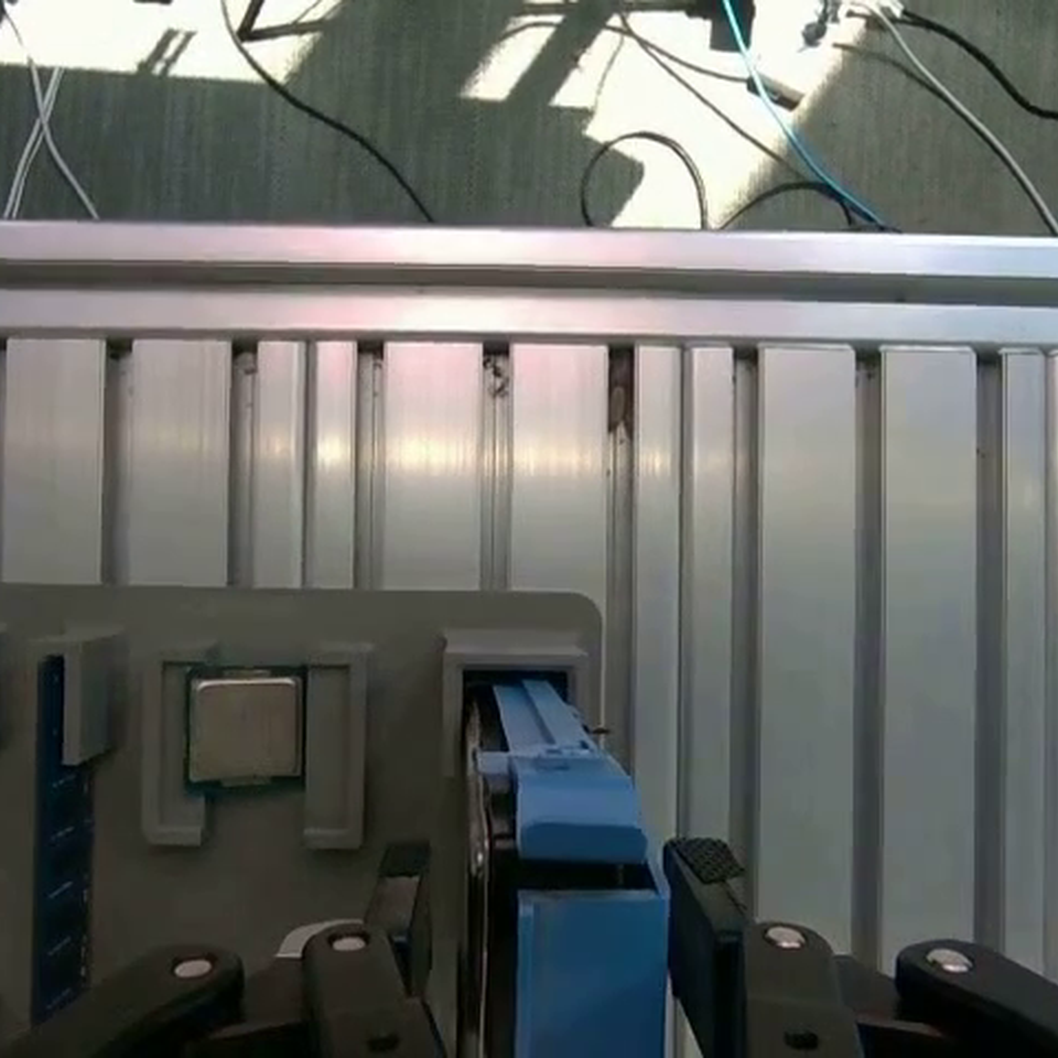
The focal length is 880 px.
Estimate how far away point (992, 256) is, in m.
0.280
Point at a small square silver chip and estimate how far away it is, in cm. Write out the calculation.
Pixel: (243, 715)
Edges: (188, 728), (298, 728)
Apparent size = 298 - 188 = 110 px
Real size ≈ 3.1 cm
Depth = focal length × real size / apparent size = 880 × 3.1 / 110 = 24.8 cm
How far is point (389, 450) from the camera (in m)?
0.278
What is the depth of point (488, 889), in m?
0.128
